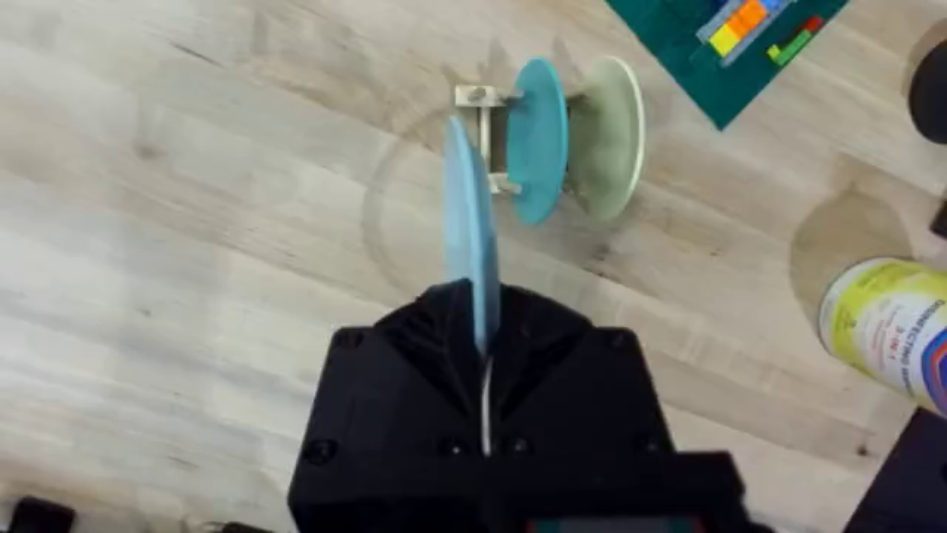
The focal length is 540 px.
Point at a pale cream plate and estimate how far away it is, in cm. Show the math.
Location: (610, 135)
Opposite edges: (606, 57), (606, 221)
Size in pixels = 221 - 57 = 164 px
Physical size ≈ 11.2 cm
Distance from the camera = focal length · physical size / size in pixels = 540 · 11.2 / 164 = 36.9 cm
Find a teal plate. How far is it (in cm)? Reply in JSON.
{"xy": [540, 136], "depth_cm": 36.5}
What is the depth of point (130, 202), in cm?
42.5
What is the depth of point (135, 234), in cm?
43.1
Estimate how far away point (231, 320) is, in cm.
45.5
